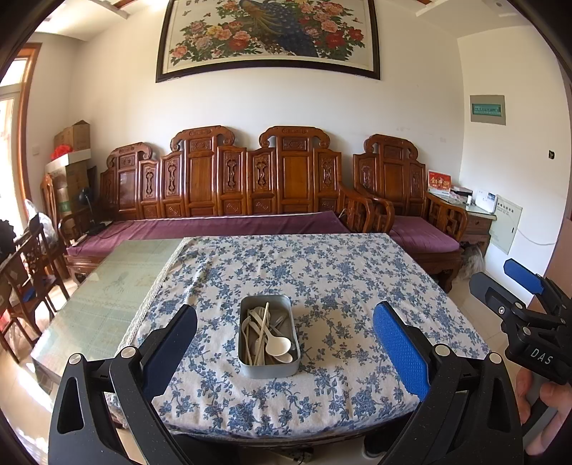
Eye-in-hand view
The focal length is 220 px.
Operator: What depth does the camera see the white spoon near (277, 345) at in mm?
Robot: Approx. 436 mm.
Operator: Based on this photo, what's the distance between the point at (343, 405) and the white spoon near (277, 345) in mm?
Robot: Approx. 190 mm.
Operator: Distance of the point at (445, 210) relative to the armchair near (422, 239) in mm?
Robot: Approx. 458 mm.
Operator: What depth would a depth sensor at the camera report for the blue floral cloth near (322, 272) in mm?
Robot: Approx. 729 mm.
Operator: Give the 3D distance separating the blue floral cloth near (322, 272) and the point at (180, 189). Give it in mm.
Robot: Approx. 1306 mm.
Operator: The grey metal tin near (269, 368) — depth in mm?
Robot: Approx. 362 mm.
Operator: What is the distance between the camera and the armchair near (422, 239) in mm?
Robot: Approx. 1165 mm.
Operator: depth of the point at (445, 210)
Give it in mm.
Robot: Approx. 1327 mm.
